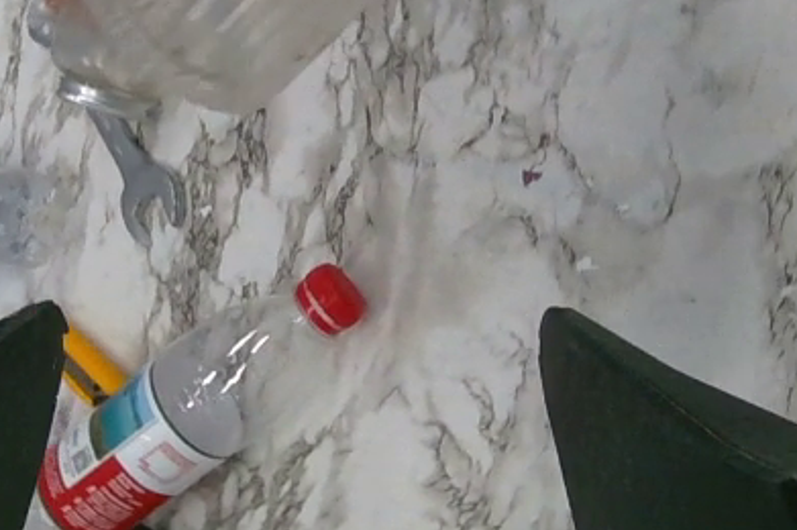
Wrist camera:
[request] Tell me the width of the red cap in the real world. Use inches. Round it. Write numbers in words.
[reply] One inch
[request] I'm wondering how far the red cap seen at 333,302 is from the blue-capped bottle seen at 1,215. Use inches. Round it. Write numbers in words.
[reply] Eleven inches
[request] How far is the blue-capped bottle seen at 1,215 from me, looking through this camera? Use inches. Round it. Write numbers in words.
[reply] Twenty-one inches
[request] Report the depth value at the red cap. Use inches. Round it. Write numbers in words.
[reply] Fifteen inches
